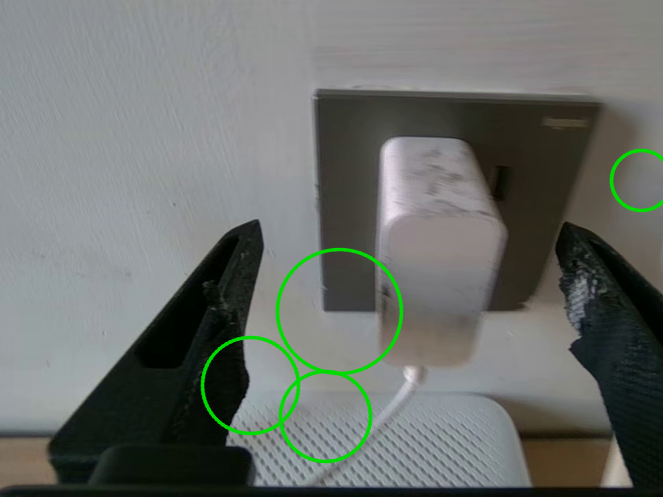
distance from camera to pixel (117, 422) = 6.7 centimetres.
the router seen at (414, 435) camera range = 21.5 centimetres.
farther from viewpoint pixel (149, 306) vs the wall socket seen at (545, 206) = Pixel (149, 306).
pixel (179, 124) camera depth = 15.1 centimetres.
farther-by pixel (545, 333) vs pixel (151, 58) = 6.8 centimetres.
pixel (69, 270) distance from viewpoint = 18.8 centimetres.
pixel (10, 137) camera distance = 15.6 centimetres.
